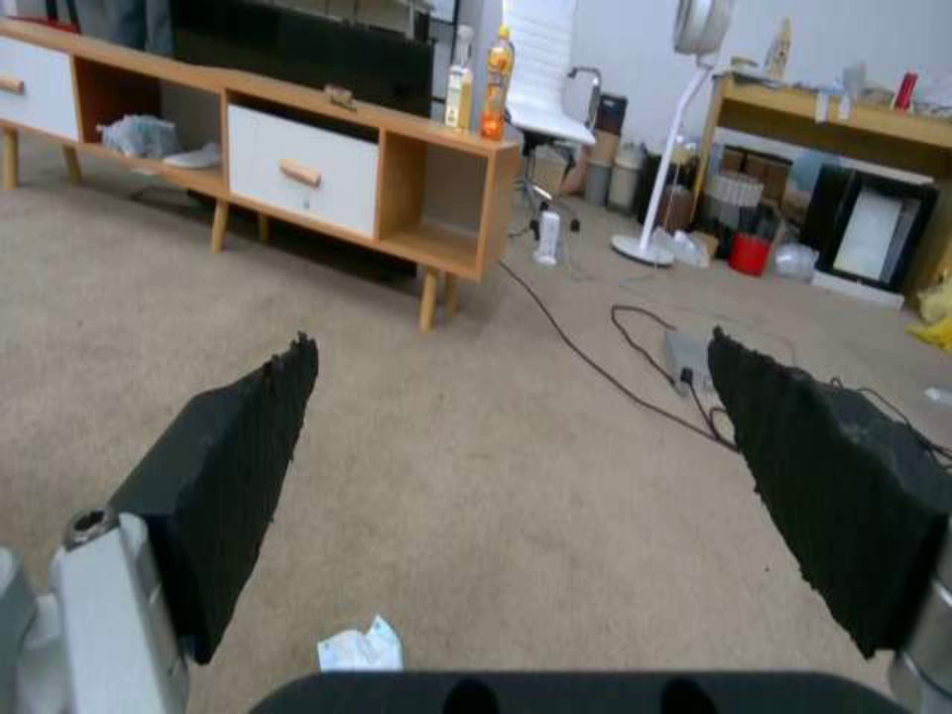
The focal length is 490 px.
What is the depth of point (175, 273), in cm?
130.7
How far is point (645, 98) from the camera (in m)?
3.855
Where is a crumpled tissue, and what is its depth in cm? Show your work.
Location: (361, 648)
Edge pixels: (317, 644), (400, 642)
Size in the image = √((400 − 317)² + (644 − 642)²) = 83 px
Physical size ≈ 9.6 cm
Depth = focal length × physical size ÷ size in the image = 490 × 9.6 ÷ 83 = 56.7 cm
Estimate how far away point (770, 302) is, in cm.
229.0
